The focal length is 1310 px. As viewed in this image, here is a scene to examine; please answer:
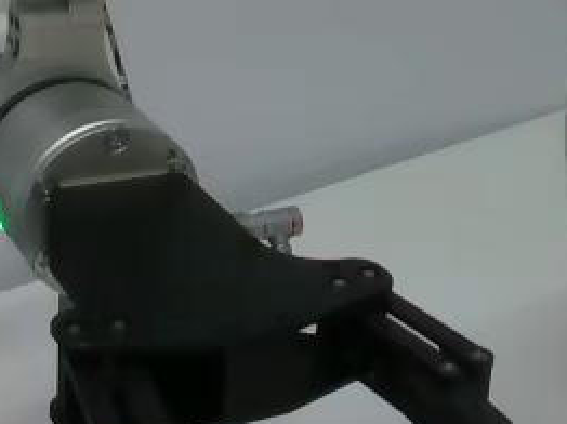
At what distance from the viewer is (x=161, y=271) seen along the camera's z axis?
0.358 meters

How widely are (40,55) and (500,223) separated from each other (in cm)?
35.1

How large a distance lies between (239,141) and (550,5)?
0.799ft

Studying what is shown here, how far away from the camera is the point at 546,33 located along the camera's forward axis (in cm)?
92.0

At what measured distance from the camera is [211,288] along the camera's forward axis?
13.77 inches

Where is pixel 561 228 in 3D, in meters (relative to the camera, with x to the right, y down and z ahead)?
(0.148, 0.009, 0.698)

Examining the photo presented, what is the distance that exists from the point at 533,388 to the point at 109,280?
232mm

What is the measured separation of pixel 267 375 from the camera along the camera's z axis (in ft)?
1.128

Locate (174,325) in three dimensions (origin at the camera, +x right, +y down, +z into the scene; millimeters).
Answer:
(-28, 29, 337)

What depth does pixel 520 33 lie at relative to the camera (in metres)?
0.915

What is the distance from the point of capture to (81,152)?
41.3 centimetres

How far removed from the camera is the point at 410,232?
29.50 inches

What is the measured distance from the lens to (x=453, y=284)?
65.6 centimetres

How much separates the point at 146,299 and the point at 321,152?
21.97 inches

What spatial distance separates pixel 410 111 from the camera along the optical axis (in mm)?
908

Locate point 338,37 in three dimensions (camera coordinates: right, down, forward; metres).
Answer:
(0.037, -0.118, 0.879)
